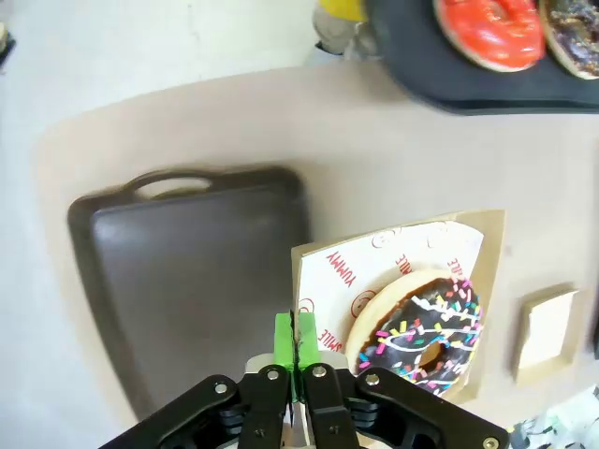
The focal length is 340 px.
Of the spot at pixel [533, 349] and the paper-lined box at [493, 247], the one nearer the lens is the paper-lined box at [493, 247].
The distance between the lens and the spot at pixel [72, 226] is 13.8 inches.
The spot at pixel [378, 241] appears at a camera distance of 5.5 inches.
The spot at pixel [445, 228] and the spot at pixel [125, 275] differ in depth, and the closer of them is the spot at pixel [445, 228].
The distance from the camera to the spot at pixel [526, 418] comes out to 17.7 inches.
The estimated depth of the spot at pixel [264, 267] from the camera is 14.6 inches.
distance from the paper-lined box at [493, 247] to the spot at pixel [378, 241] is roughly 3.2 inches
